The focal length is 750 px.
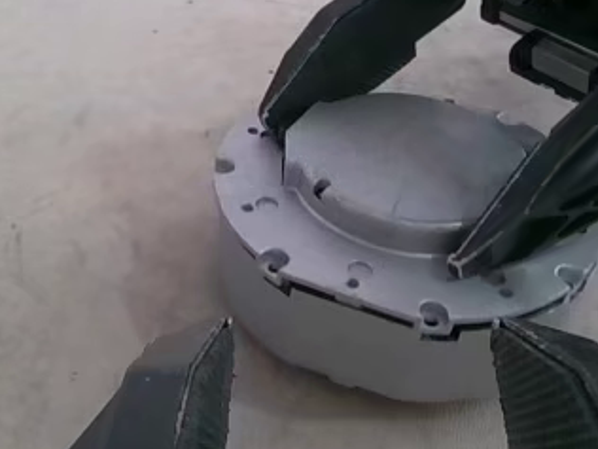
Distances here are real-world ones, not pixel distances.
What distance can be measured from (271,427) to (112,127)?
0.122 m

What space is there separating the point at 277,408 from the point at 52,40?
0.179 meters

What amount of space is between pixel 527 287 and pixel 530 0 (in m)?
0.085

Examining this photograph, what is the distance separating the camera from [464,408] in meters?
0.172

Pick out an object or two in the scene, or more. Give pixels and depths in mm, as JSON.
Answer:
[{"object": "motor housing", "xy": [343, 349], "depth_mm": 156}]

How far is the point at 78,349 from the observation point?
17.6 centimetres

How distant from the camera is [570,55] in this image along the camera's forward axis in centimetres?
18.8

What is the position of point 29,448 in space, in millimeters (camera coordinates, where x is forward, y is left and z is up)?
(155, 57, -47)

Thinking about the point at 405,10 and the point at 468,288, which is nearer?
the point at 468,288

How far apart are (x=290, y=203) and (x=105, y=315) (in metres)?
0.055

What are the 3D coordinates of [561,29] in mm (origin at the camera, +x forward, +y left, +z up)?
(189, -65, 48)

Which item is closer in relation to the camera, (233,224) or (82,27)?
(233,224)

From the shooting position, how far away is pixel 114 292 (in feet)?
0.626

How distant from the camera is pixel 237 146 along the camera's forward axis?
7.48 inches

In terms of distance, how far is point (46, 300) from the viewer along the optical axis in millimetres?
187

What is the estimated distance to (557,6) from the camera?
19.2 centimetres

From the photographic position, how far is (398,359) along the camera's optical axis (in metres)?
0.152

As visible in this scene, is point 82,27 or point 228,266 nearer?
point 228,266
